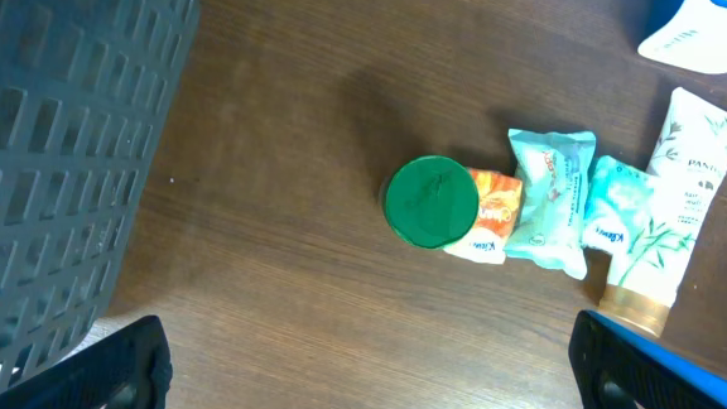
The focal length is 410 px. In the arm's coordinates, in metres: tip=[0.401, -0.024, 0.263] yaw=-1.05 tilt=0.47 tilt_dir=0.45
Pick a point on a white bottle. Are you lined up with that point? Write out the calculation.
White bottle: pixel (715, 38)
Where the gripper would land: (359, 233)
Gap right in the picture ≈ 0.282 m
Gap up in the picture ≈ 0.162 m
Picture right, in the arm's axes = (cos(yaw), sin(yaw)) = (cos(-1.05), sin(-1.05)) = (0.498, -0.867)
Picture up, in the arm's axes = (-sin(yaw), cos(yaw)) = (0.867, 0.498)
Move = gap right * picture right + gap up * picture up = 0.282 * (0.498, -0.867) + 0.162 * (0.867, 0.498) = (0.281, -0.164) m
New position = tip + move = (0.401, -0.024) + (0.281, -0.164) = (0.682, -0.188) m
Length of the move = sqrt(0.281^2 + (-0.164)^2) = 0.325 m
Lined up (within 0.02 m)? 0.325 >= 0.02, so no
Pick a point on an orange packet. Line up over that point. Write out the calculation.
Orange packet: pixel (478, 248)
Where the gripper would land: (359, 233)
Gap right in the picture ≈ 0.099 m
Gap up in the picture ≈ -0.010 m
Picture right, in the arm's axes = (cos(yaw), sin(yaw)) = (cos(-1.05), sin(-1.05)) = (0.498, -0.867)
Picture up, in the arm's axes = (-sin(yaw), cos(yaw)) = (0.867, 0.498)
Move = gap right * picture right + gap up * picture up = 0.099 * (0.498, -0.867) + (-0.010) * (0.867, 0.498) = (0.041, -0.091) m
New position = tip + move = (0.401, -0.024) + (0.041, -0.091) = (0.442, -0.115) m
Length of the move = sqrt(0.041^2 + (-0.091)^2) = 0.100 m
Lined up already (within 0.02 m)? 0.100 >= 0.02, so no
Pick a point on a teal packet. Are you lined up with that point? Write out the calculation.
Teal packet: pixel (554, 154)
Where the gripper would land: (359, 233)
Gap right in the picture ≈ 0.159 m
Gap up in the picture ≈ 0.069 m
Picture right, in the arm's axes = (cos(yaw), sin(yaw)) = (cos(-1.05), sin(-1.05)) = (0.498, -0.867)
Picture up, in the arm's axes = (-sin(yaw), cos(yaw)) = (0.867, 0.498)
Move = gap right * picture right + gap up * picture up = 0.159 * (0.498, -0.867) + 0.069 * (0.867, 0.498) = (0.139, -0.103) m
New position = tip + move = (0.401, -0.024) + (0.139, -0.103) = (0.540, -0.127) m
Length of the move = sqrt(0.139^2 + (-0.103)^2) = 0.173 m
Lined up (within 0.02 m)? 0.173 >= 0.02, so no
